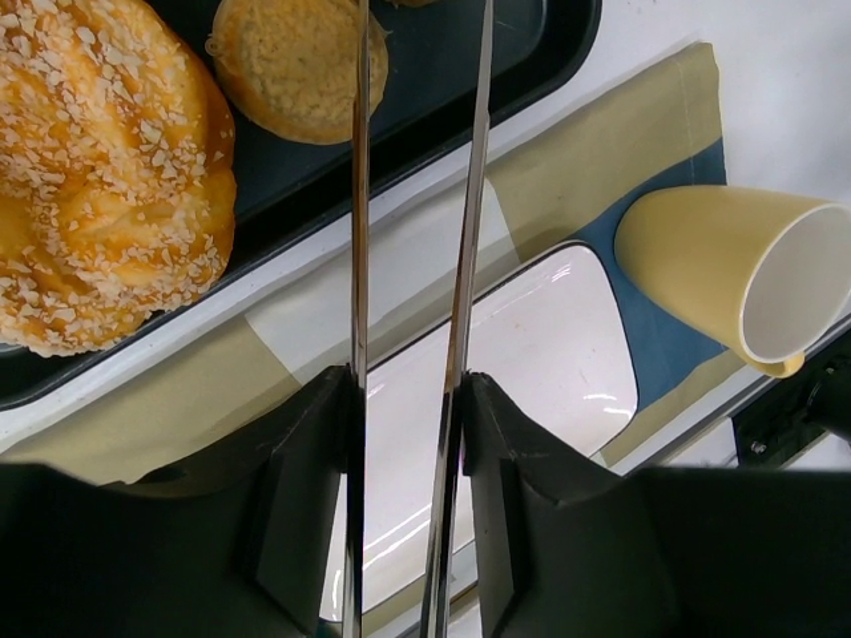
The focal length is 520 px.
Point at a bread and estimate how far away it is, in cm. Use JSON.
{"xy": [285, 53], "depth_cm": 18.8}
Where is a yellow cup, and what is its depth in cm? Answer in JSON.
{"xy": [749, 265], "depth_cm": 23.3}
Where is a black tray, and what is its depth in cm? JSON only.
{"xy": [294, 185], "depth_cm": 24.1}
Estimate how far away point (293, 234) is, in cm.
22.9
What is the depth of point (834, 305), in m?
0.268
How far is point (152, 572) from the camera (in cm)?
5.2
